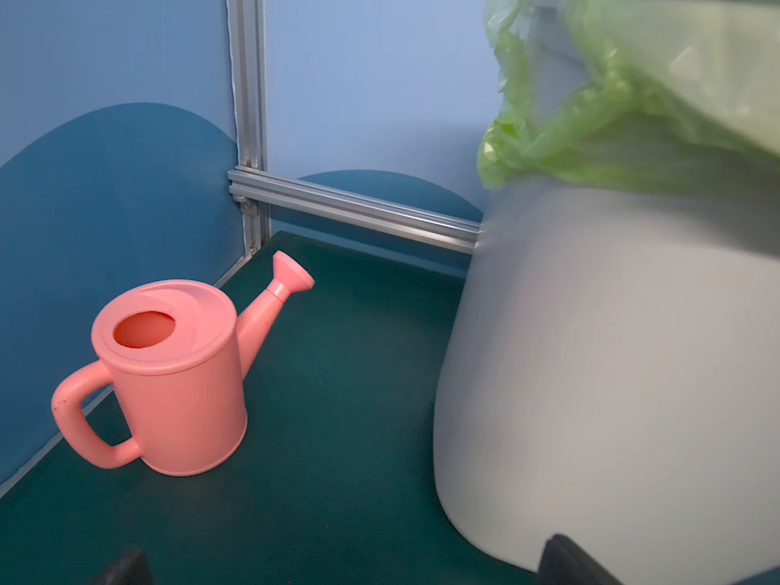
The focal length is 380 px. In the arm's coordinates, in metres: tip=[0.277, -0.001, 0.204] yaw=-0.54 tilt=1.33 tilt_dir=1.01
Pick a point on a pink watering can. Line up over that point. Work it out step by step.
Pink watering can: at (177, 377)
Where the gripper would land: below the picture
Gap right in the picture ≈ -0.090 m
Gap up in the picture ≈ 0.137 m
Picture right, in the arm's axes = (cos(yaw), sin(yaw)) = (cos(-0.54), sin(-0.54)) = (0.858, -0.514)
Picture up, in the arm's axes = (-sin(yaw), cos(yaw)) = (0.514, 0.858)
Move = gap right × picture right + gap up × picture up = -0.090 × (0.858, -0.514) + 0.137 × (0.514, 0.858) = (-0.007, 0.164) m
Goal = tip + move = (0.277, -0.001) + (-0.007, 0.164) = (0.270, 0.163) m
Length of the move = √((-0.007)² + 0.164²) = 0.164 m
Lined up already (within 0.02 m)? 0.164 ≥ 0.02, so no
